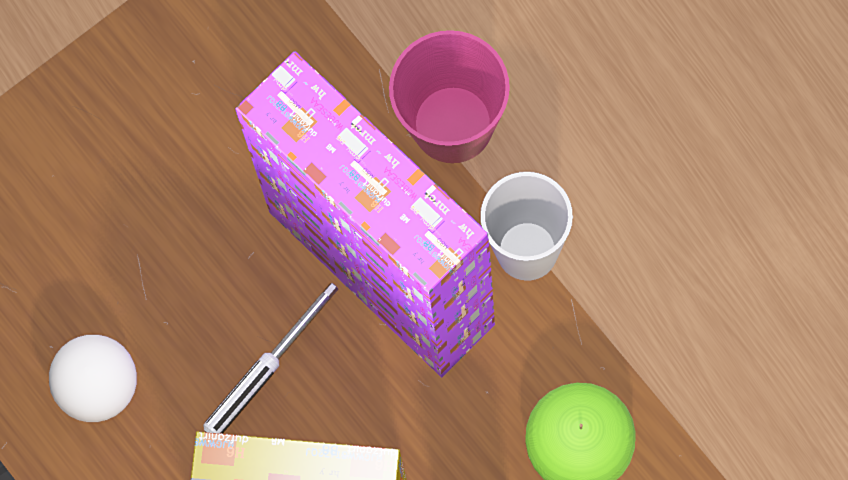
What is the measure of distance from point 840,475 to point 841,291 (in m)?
0.144

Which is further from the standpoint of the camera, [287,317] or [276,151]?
[287,317]

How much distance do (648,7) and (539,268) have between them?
248 millimetres

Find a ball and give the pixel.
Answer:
(92,378)

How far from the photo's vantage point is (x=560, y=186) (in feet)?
8.142

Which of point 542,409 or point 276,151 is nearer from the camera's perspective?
point 276,151

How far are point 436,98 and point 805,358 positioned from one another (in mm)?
353

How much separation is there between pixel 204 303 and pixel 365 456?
300 millimetres

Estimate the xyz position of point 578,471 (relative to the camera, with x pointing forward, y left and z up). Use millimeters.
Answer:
(2357, -115, -172)

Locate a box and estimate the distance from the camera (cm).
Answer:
(369, 214), 219.1 cm

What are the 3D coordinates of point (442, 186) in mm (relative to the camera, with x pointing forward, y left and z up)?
(2485, -14, 42)

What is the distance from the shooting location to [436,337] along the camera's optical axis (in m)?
2.313

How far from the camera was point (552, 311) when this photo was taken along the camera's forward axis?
8.057 ft

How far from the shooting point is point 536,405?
2.390 metres

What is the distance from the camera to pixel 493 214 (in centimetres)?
240.7

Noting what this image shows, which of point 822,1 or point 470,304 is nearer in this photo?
point 470,304

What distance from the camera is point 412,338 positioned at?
7.890ft

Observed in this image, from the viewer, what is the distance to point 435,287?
7.158ft

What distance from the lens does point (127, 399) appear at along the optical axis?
241.1 centimetres
